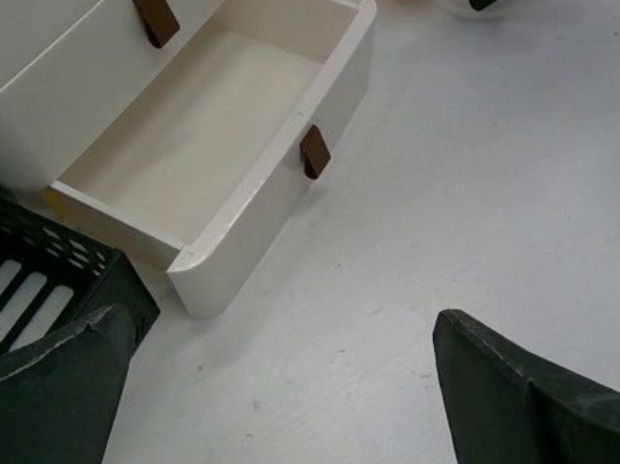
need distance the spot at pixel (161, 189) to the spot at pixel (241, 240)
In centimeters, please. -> 11.6 centimeters
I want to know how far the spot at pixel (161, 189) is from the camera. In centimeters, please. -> 43.7 centimeters
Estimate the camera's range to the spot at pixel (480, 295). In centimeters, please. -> 39.0 centimeters
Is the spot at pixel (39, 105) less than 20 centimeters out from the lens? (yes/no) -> no
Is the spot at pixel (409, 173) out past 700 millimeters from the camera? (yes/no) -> no
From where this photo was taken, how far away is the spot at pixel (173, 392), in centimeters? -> 35.7 centimeters
